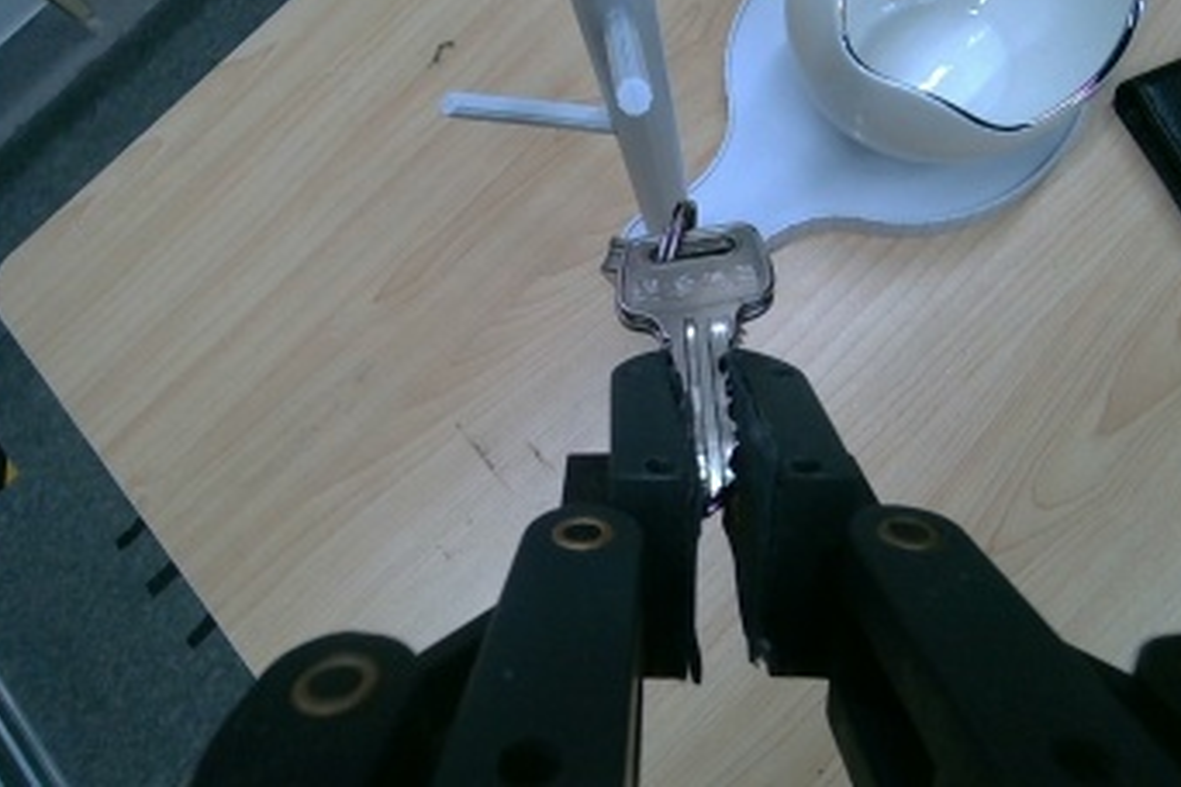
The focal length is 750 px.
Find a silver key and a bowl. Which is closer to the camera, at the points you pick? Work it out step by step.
Silver key: at (688, 298), depth ≈ 13.0 cm
Bowl: at (958, 53), depth ≈ 34.8 cm
Depths: 13.0 < 34.8
Closer: silver key
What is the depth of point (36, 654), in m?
1.026
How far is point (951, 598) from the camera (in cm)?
6.4
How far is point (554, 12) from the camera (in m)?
0.402
